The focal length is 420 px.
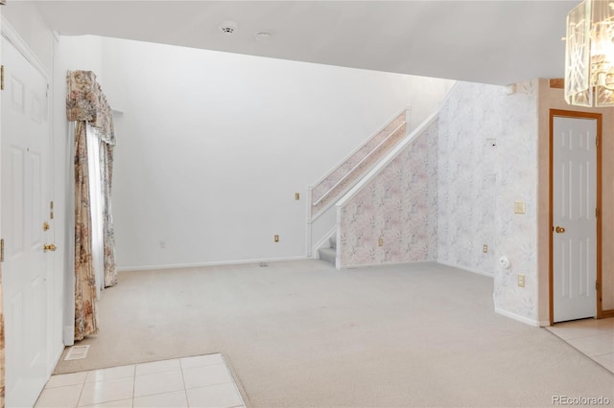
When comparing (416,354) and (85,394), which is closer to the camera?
(85,394)

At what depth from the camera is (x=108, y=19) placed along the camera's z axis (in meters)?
2.63

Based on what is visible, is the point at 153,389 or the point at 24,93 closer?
the point at 24,93

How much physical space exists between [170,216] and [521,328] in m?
5.23

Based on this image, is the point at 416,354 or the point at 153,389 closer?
the point at 153,389

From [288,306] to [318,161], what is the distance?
370 cm

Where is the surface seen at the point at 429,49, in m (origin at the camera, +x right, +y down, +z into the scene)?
(0.93, -1.18, 3.17)

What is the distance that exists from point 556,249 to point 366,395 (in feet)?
8.56

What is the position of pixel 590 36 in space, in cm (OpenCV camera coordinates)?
(115, -68, 169)

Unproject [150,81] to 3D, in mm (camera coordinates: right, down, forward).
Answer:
(-2508, -1956, 6645)

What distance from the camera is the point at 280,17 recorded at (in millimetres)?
2613

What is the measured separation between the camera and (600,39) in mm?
1691

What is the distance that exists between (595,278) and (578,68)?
3330 millimetres

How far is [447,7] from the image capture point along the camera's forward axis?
2.47 m

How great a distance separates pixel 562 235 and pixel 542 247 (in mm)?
280

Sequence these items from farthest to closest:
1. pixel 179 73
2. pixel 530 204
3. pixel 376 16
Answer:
1. pixel 179 73
2. pixel 530 204
3. pixel 376 16

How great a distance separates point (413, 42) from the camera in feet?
9.97

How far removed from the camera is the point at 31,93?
7.99ft

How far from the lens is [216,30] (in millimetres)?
2811

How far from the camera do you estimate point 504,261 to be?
4.24 metres

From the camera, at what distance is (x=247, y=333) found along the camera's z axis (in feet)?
12.4

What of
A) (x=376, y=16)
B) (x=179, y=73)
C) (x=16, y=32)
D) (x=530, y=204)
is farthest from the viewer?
(x=179, y=73)

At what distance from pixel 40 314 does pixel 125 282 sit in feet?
10.9
